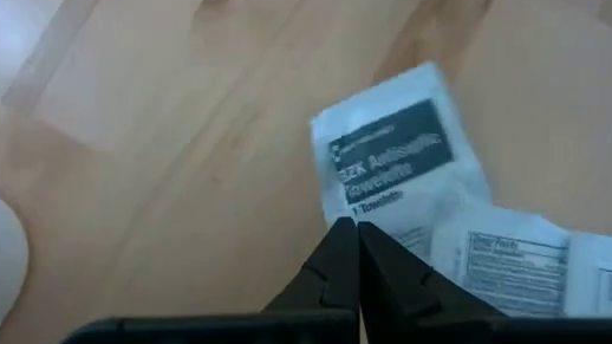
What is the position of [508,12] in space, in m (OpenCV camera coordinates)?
(0.067, -0.053, 0.122)

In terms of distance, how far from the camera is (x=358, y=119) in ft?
0.380

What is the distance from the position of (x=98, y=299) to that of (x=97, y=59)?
77 mm

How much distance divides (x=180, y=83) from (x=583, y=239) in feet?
0.435

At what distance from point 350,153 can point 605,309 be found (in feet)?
0.276

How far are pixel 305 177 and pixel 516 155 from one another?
0.066 metres

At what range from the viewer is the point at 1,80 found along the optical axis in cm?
13.1

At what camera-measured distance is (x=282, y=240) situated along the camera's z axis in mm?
116

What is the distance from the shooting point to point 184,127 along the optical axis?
0.124 meters

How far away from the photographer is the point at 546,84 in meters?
0.117

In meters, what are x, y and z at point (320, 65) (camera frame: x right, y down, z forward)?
(0.005, -0.034, 0.123)

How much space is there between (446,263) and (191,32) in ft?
0.356

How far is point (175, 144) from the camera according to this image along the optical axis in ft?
0.403

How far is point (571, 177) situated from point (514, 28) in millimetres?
51

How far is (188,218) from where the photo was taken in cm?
11.9

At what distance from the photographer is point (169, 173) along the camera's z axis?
122 millimetres

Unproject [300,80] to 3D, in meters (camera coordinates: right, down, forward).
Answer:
(-0.002, -0.029, 0.123)

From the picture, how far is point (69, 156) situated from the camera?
0.410 feet
